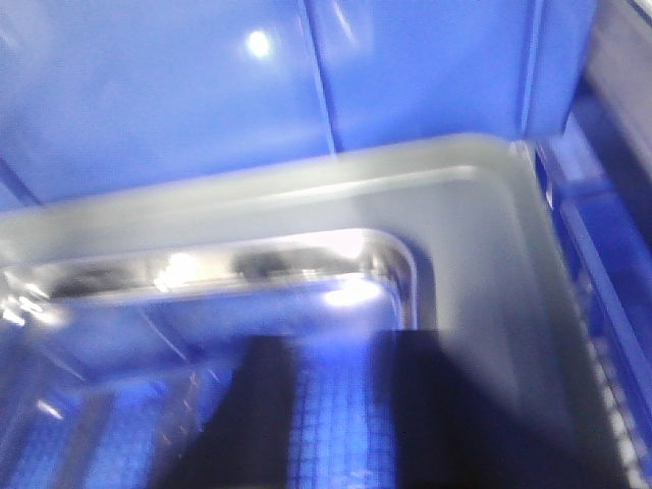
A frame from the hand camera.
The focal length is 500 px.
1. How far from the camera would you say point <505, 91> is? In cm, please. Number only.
27.4
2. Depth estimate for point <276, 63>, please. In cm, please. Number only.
24.9
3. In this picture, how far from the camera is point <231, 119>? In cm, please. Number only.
27.2
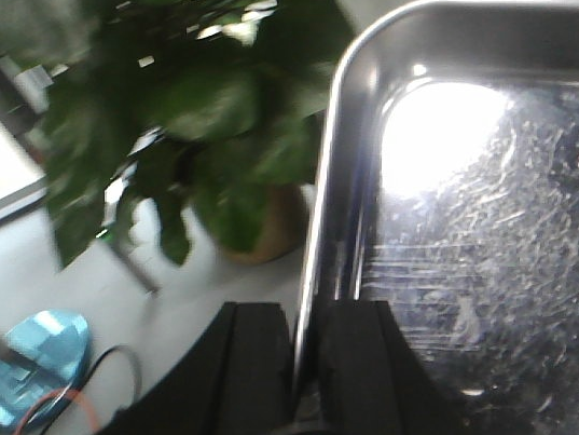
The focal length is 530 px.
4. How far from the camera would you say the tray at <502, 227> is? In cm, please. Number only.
14.9
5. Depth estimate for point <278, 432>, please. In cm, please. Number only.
8.0
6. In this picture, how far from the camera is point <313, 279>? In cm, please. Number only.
12.0
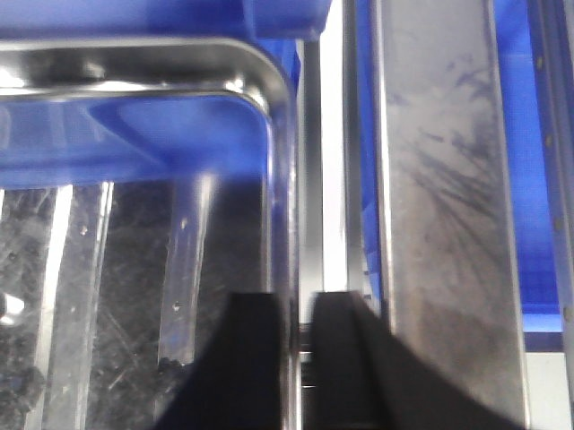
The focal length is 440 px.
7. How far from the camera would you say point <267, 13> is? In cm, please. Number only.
12.3
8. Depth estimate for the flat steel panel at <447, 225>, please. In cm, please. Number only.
12.1
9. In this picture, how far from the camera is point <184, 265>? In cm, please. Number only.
16.2
